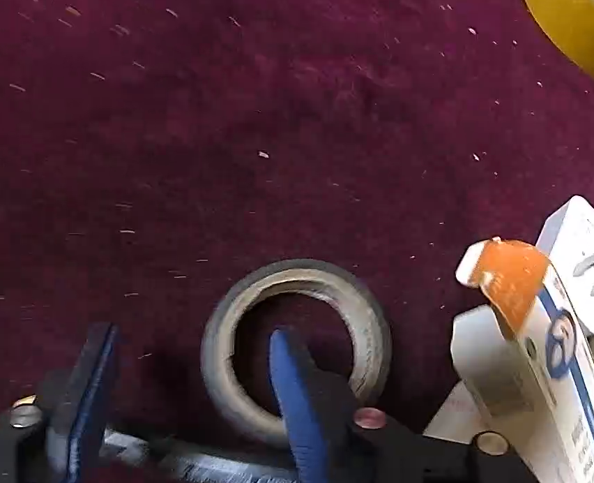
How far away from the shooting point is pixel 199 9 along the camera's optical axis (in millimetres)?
193

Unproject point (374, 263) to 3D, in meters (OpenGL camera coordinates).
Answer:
(0.028, -0.008, -0.154)

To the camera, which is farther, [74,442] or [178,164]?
[178,164]

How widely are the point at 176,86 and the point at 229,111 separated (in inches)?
1.08

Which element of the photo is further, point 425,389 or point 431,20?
point 431,20

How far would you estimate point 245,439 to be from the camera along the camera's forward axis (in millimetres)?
127

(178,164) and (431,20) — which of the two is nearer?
(178,164)

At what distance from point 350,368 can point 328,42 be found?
0.147m

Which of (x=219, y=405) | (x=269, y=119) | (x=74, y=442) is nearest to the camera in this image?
(x=74, y=442)

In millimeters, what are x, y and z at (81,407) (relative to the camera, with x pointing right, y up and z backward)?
(-42, -35, -75)

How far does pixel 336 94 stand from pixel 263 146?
0.044 m

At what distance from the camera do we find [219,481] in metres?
0.103

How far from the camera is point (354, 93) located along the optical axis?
18.2 cm

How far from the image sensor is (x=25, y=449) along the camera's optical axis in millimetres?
60

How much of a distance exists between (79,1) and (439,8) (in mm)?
208

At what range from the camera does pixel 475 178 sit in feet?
0.574

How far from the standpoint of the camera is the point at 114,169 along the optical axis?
0.505 feet

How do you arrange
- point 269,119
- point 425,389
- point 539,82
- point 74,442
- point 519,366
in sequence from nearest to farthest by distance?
point 74,442, point 519,366, point 425,389, point 269,119, point 539,82

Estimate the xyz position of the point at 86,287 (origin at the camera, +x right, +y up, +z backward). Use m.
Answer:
(-0.073, -0.017, -0.136)

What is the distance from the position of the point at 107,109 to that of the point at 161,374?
0.368 feet

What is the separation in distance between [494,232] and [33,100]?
212 millimetres

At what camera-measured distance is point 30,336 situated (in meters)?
0.127

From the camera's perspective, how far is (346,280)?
139 millimetres
